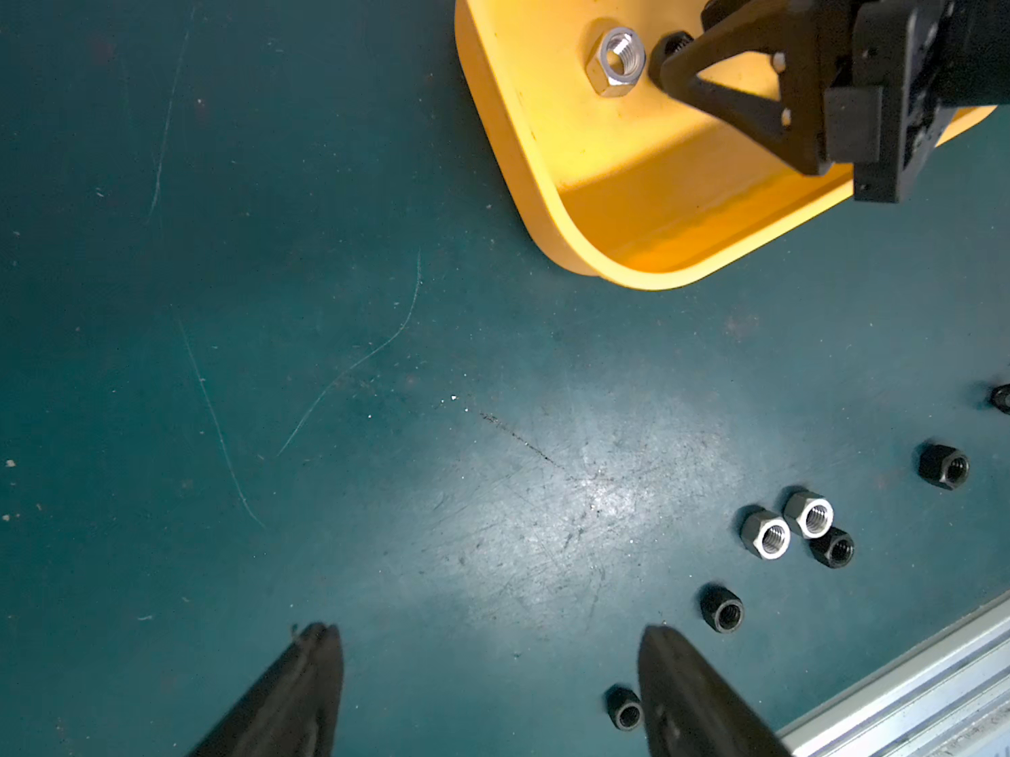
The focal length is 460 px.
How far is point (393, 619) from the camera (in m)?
0.237
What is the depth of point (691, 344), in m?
0.255
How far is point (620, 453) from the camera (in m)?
0.254
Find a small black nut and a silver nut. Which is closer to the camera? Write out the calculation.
Small black nut: pixel (835, 547), depth ≈ 29.3 cm
Silver nut: pixel (614, 69), depth ≈ 22.1 cm
Compare the depths: 22.1 < 29.3
Answer: silver nut
